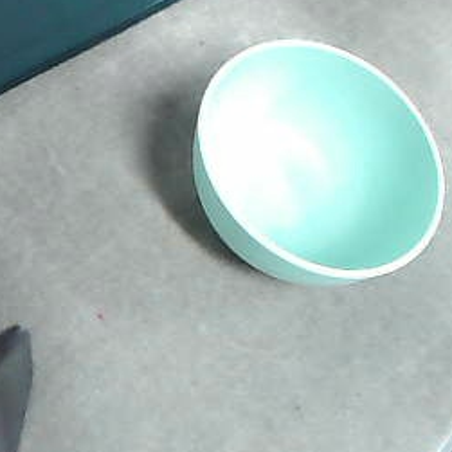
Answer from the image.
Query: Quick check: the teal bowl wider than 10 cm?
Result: Yes
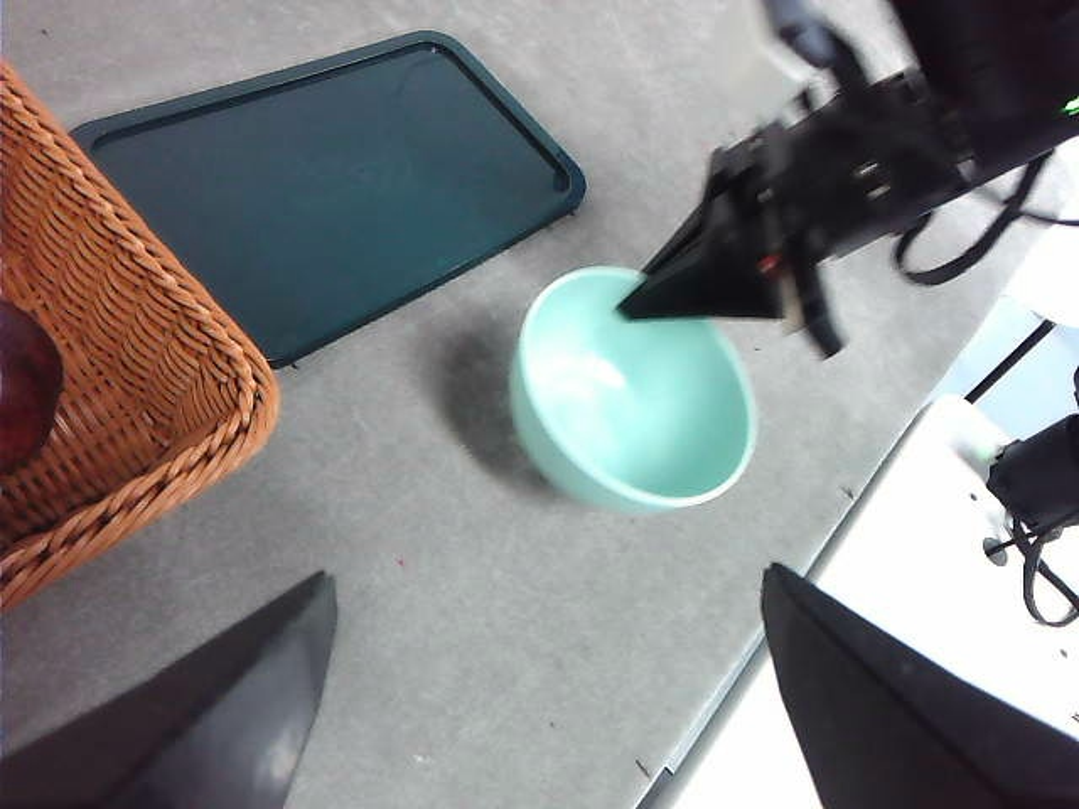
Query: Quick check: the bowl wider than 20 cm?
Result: No
